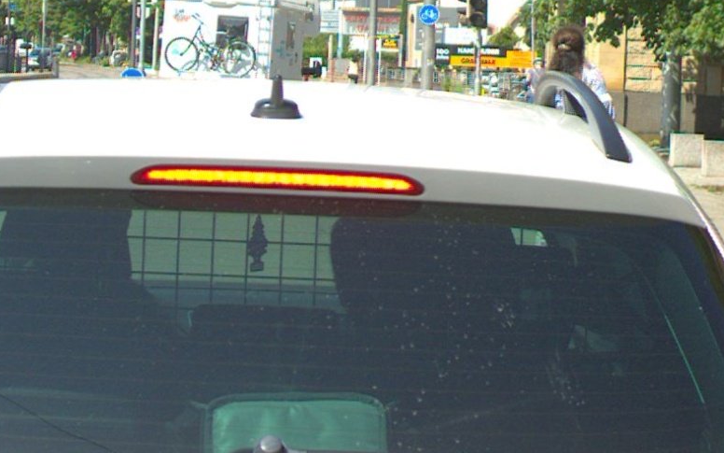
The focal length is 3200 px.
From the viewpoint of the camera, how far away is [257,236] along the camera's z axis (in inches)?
155

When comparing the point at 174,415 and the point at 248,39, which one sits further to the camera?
the point at 248,39

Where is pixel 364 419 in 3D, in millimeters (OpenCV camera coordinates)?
(3, 222, 3726)

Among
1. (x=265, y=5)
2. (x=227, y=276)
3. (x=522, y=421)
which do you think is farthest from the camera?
(x=265, y=5)

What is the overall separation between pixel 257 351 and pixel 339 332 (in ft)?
0.38

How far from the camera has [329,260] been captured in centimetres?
389

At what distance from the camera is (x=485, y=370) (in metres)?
3.84

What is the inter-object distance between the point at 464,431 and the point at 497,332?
128 millimetres

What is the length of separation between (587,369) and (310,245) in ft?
1.18

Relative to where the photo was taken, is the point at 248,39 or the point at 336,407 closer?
the point at 336,407

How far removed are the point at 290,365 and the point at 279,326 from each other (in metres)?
0.07

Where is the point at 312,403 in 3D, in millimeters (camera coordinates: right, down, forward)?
(-58, 203, 3713)

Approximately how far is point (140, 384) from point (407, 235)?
17.8 inches

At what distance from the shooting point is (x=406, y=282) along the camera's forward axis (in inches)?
155

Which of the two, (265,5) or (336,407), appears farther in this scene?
(265,5)

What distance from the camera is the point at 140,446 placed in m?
3.70

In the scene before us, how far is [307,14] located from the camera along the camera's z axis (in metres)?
63.9

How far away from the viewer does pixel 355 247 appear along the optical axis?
12.9 ft

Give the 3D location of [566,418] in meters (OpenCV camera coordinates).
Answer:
(0.24, 0.22, 3.71)

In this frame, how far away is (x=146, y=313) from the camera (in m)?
3.79

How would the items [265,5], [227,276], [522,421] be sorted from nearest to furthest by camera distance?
[522,421], [227,276], [265,5]

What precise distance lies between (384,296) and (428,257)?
0.07 meters

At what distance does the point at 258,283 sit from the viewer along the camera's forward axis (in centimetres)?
387
